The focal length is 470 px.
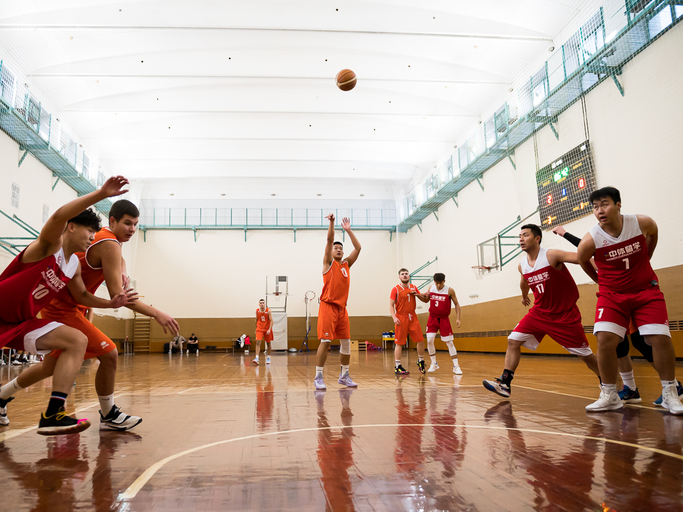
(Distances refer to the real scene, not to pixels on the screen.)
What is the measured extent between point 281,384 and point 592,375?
4.78 metres

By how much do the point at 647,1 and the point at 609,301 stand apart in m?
9.27

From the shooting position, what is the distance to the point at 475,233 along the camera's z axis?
63.3 feet

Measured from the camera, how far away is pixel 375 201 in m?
27.9

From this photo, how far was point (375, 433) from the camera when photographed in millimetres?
3173

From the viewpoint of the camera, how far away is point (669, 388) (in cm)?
372

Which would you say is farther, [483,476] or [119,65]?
[119,65]

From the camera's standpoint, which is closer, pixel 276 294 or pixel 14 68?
pixel 14 68

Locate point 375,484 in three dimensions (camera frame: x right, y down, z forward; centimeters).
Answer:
(14, 99, 206)

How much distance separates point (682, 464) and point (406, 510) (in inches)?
57.3

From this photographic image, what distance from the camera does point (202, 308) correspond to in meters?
25.3

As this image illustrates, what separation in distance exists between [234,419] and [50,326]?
1575mm

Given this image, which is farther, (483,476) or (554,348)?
(554,348)

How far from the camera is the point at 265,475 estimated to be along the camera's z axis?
7.26ft

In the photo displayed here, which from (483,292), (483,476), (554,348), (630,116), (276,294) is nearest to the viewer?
(483,476)

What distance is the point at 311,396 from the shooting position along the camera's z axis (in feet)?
17.6

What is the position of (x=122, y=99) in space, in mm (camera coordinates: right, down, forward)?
(-8308, -5942, 17766)

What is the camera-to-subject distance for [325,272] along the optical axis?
630 cm

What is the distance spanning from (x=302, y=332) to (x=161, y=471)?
2356 cm

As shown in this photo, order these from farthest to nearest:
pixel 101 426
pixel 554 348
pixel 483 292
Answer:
pixel 483 292
pixel 554 348
pixel 101 426

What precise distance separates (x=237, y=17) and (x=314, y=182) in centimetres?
1331

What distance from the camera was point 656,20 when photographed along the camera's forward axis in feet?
33.5

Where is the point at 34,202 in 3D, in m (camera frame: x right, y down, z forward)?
(-10.82, -1.89, 16.40)
